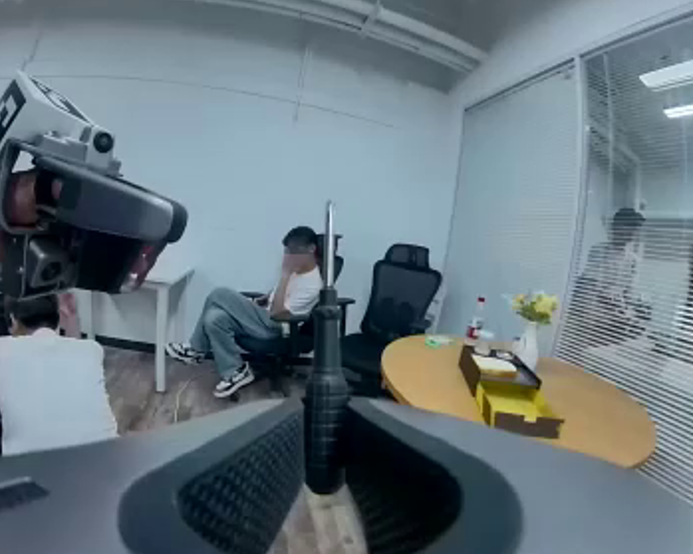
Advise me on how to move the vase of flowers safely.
Grip the vase gently around its body and keep it upright so it doesn't tip or spill.

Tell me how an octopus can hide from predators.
An octopus can change its skin colour and texture to blend in with its surroundings.

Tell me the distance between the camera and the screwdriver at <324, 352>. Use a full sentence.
The z-distance from the camera to the screwdriver at <324, 352> is 0.11 m.

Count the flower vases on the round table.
One vase

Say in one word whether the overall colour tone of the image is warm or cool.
Cool

